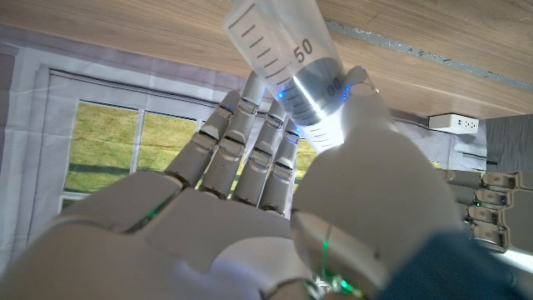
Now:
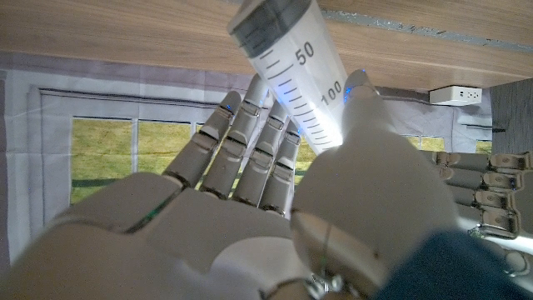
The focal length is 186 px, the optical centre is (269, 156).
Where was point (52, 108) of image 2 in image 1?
[60, 89]
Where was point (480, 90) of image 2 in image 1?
[476, 121]
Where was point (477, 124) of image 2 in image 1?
[472, 153]
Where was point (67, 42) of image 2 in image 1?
[86, 26]
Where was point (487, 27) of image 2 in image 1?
[490, 61]
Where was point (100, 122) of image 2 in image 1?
[106, 109]
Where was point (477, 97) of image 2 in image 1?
[474, 128]
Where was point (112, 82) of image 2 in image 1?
[123, 71]
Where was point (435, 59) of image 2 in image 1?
[439, 85]
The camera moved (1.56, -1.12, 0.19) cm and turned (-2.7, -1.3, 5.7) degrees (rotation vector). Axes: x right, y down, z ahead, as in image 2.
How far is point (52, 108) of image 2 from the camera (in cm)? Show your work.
Match in image 1: (60, 89)
Lens distortion: small, but non-square pixels can throw off triangulation
Depth by eye: about 40.6 cm
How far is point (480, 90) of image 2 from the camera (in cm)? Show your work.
Match in image 1: (476, 121)
Lens distortion: small
With the camera's turn undone = (476, 121) rotated by (2.7, 1.3, -5.7) degrees = (483, 89)
Parallax in x = 483 - 480 = 3 px, too small to triangulate
Depth by eye: about 62.0 cm
